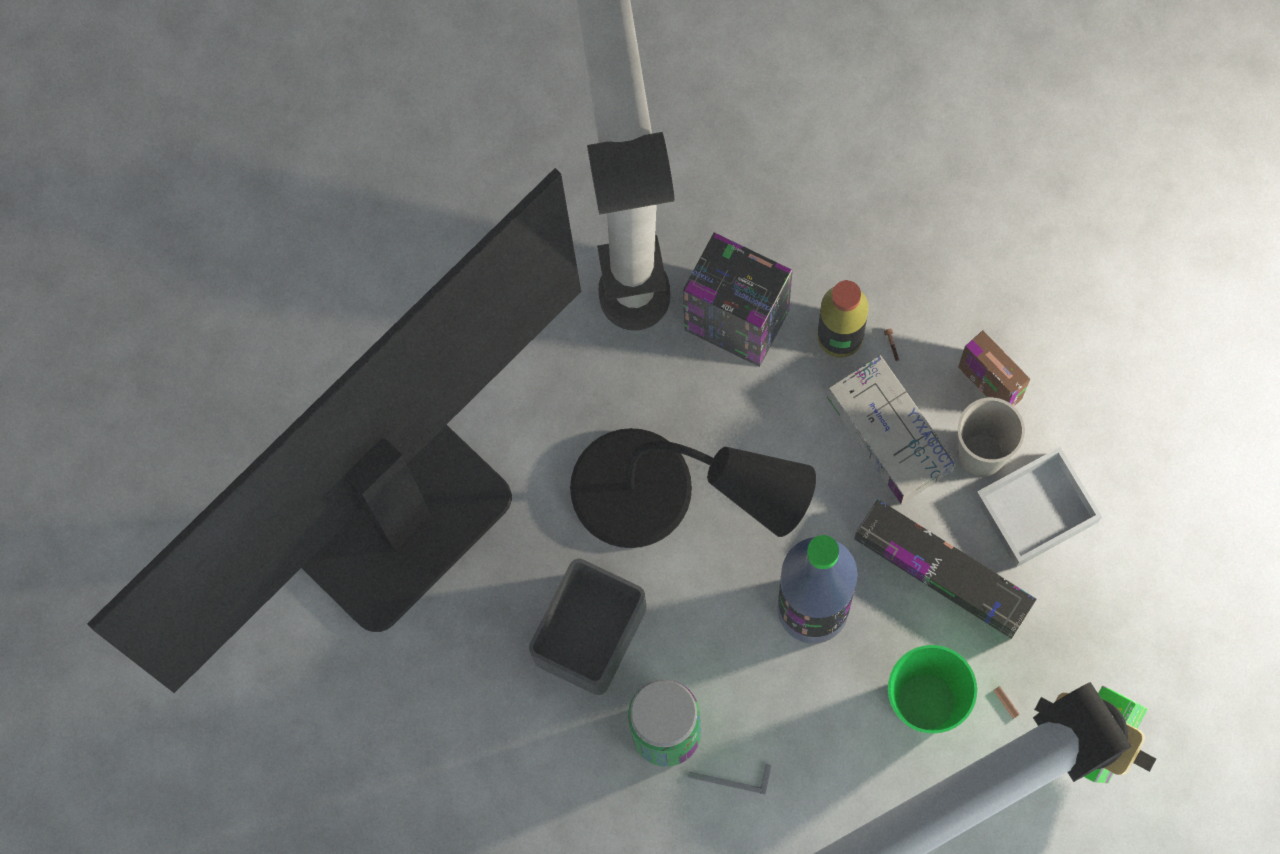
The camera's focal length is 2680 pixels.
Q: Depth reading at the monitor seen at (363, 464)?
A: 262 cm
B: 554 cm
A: A
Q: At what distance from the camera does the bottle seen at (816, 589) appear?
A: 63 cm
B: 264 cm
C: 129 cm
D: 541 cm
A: B
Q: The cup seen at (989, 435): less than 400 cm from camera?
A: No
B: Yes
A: B
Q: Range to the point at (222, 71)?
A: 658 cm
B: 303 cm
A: B
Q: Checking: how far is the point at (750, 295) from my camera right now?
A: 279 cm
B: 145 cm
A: A
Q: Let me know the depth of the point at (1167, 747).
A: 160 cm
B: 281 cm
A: B
